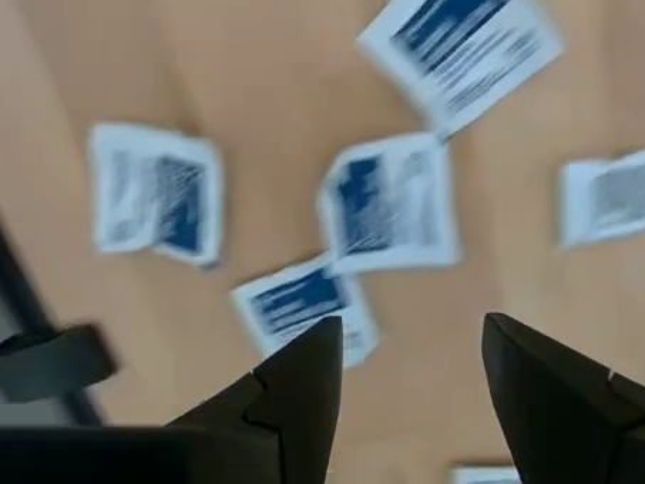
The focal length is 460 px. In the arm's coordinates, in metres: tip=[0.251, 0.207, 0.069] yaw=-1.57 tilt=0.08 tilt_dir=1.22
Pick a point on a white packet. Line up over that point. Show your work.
White packet: pixel (385, 200)
Spot straight below the gripper: (409, 243)
Error right in the picture ≈ -0.009 m
Error up in the picture ≈ 0.017 m
Picture right, in the arm's axes = (cos(yaw), sin(yaw)) = (cos(-1.57), sin(-1.57)) = (0.001, -1.000)
Picture up, in the arm's axes = (-sin(yaw), cos(yaw)) = (1.000, 0.001)
Move = error right · picture right + error up · picture up = -0.009 · (0.001, -1.000) + 0.017 · (1.000, 0.001) = (0.017, 0.009) m
New position = tip + move = (0.251, 0.207) + (0.017, 0.009) = (0.268, 0.216) m
Distance to move = √(0.017² + 0.009²) = 0.019 m
Lined up already (within 0.02 m)? 0.019 < 0.02, so yes
